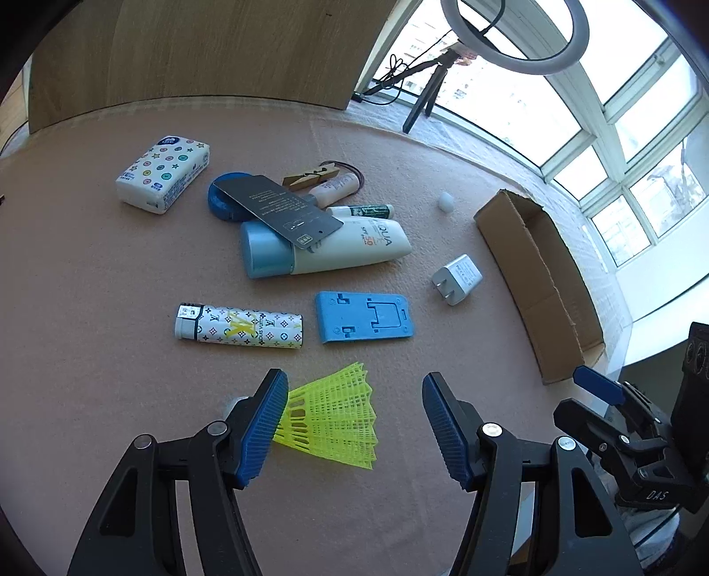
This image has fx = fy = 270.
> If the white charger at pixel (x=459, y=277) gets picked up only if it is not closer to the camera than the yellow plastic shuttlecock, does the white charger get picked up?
yes
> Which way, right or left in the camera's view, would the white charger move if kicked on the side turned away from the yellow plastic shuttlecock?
left
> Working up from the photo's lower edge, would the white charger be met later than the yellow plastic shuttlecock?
yes
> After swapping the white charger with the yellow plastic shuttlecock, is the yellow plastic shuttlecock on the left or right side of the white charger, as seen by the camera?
right
